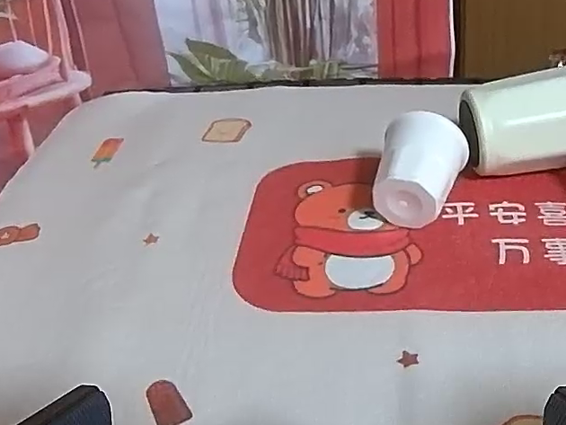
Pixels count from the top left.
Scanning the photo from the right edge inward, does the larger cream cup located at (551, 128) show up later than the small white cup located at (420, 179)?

No

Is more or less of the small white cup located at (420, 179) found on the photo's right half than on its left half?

More

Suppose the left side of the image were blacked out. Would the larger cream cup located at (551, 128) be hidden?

No

